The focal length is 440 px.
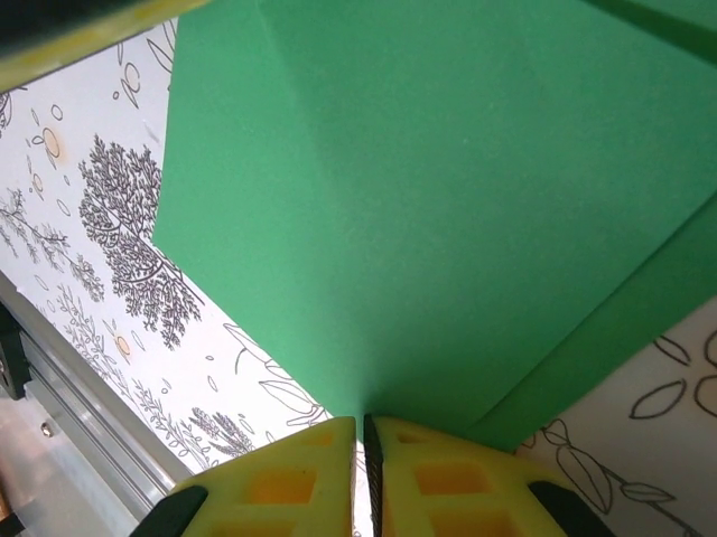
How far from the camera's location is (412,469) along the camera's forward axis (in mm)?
67

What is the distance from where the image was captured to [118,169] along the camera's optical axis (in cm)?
11.7

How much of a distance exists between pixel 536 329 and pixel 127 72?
4.01 inches

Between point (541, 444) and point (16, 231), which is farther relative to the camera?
point (16, 231)

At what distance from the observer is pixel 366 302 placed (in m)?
0.081

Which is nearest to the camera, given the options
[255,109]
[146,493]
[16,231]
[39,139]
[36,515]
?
[255,109]

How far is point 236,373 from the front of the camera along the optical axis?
0.118m

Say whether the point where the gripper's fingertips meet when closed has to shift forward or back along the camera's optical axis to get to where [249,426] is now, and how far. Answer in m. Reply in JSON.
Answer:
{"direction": "forward", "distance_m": 0.032}

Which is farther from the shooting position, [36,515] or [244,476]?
[36,515]

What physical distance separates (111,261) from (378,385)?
0.336 ft

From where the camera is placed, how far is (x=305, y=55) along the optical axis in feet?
0.226

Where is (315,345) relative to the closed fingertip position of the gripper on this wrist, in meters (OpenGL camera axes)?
(-0.011, 0.019, -0.001)

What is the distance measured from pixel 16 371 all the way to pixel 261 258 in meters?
0.258

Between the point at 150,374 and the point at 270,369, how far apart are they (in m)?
0.071

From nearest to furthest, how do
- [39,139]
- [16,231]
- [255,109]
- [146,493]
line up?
1. [255,109]
2. [39,139]
3. [16,231]
4. [146,493]

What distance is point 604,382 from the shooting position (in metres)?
0.060

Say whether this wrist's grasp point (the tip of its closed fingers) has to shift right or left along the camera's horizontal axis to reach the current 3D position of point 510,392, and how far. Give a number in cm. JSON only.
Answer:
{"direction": "right", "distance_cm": 2.2}

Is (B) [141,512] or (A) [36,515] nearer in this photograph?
(B) [141,512]

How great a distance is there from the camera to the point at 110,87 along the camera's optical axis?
10.5 centimetres

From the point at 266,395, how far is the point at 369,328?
4.6cm

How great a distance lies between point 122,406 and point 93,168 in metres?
0.110

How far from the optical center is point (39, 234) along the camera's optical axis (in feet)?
0.557

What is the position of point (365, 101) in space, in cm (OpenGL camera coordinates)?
(0.1, 2.5, -6.5)

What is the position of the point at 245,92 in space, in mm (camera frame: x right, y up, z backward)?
(-21, 32, -79)

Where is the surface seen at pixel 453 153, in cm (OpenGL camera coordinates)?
(1.3, 1.6, -6.1)

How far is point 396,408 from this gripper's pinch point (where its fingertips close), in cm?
1.2

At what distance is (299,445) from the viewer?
0.246 feet
